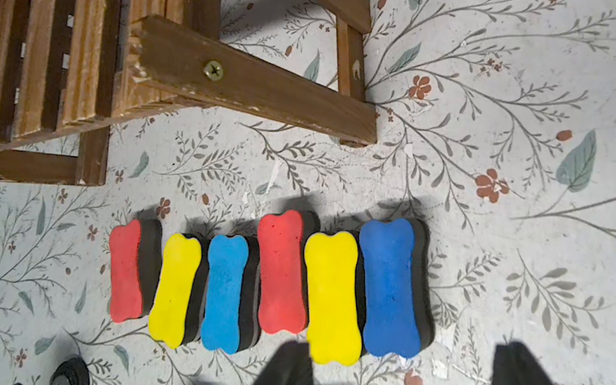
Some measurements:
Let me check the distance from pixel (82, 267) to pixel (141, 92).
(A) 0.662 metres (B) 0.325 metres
(B) 0.325 metres
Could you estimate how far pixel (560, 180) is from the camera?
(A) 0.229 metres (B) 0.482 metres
(A) 0.229 metres
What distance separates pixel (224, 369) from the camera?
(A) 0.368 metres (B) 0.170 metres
(A) 0.368 metres
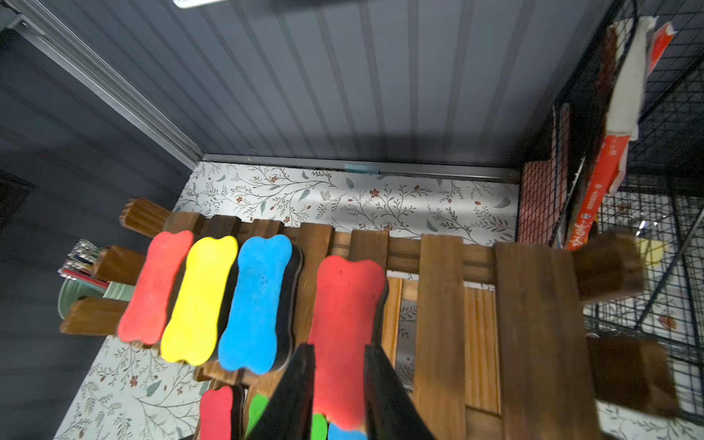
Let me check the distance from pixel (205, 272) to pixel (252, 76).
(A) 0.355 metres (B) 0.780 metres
(A) 0.355 metres
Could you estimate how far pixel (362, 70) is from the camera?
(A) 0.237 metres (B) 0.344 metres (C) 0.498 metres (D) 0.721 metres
(B) 0.344 metres
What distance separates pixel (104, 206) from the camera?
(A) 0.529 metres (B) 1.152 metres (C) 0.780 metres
(A) 0.529 metres
